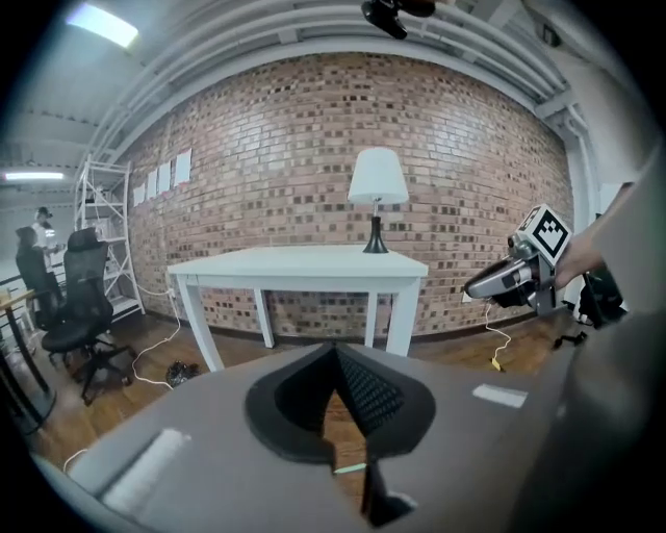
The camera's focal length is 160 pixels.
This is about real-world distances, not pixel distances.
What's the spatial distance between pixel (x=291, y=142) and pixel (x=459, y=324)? around 181.1cm
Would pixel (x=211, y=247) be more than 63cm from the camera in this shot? yes
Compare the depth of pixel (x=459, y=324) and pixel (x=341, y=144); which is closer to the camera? pixel (x=341, y=144)
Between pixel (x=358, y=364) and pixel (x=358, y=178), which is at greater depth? pixel (x=358, y=178)
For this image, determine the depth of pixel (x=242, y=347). around 105.9cm
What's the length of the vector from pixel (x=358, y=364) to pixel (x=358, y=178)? around 52.4cm
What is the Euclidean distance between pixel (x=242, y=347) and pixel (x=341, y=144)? around 160.6cm
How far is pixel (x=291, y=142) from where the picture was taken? around 83.8cm
